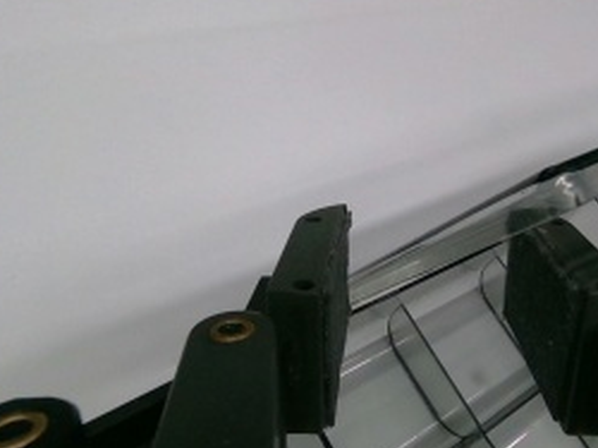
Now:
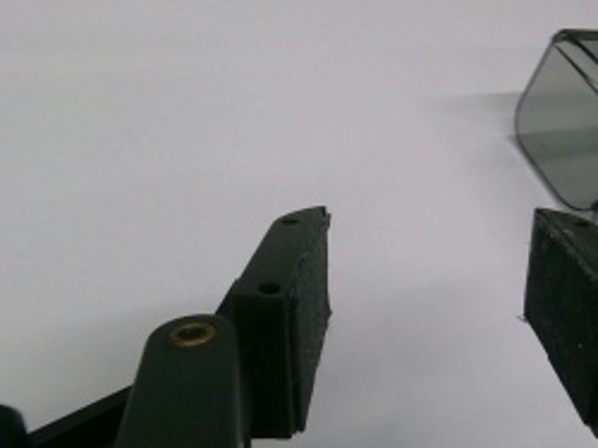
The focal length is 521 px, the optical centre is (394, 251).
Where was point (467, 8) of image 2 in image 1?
[227, 164]
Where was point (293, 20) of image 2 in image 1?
out of view
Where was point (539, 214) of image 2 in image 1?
on the gripper
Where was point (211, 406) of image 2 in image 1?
on the gripper
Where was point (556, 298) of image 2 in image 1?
on the gripper
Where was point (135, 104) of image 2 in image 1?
out of view
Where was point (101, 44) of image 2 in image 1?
out of view
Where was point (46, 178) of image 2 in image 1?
out of view
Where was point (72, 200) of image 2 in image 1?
out of view
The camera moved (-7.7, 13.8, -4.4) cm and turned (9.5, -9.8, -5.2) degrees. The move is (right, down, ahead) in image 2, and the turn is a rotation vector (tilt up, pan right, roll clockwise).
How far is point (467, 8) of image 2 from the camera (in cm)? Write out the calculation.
Same point in image 1: (227, 164)
Lens distortion: small
Without the rotation = (227, 164) rotated by (-9.5, 9.8, 5.2) degrees = (327, 243)
Parallax in y = 243 - 8 = 235 px
Pixels from centre = 243 - 251 = -8 px
Depth = (focal length * move down - pixels from centre * move ahead) / parallax = (521 * 13.8 - (-8) * (-4.4)) / 235 = (7189.8 - 35.2) / 235 = 7154.6 / 235 = 30.4 cm
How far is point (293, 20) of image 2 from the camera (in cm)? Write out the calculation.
Same point in image 1: out of view, so can't triangulate
Depth ≈ 24.6 cm
